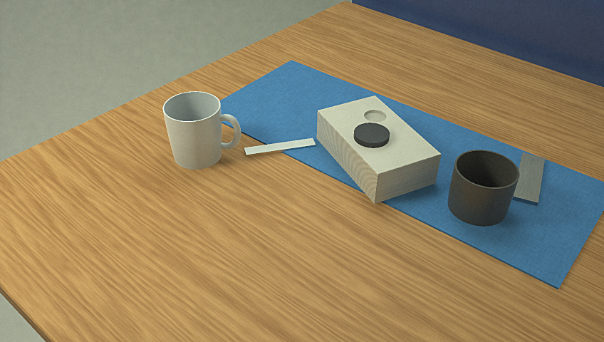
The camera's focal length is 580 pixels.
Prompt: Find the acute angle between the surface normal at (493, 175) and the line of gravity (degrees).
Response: 89°.

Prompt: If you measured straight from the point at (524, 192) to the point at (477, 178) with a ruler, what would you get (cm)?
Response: 7 centimeters.

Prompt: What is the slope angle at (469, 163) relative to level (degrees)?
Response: 90°.

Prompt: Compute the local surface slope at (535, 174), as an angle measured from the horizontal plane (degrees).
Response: 0°.

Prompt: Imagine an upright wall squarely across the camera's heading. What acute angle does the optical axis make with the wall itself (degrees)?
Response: 52°.

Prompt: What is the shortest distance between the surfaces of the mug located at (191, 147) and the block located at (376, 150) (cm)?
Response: 12 centimeters.

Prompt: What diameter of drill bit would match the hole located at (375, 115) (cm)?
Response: 3 centimeters.

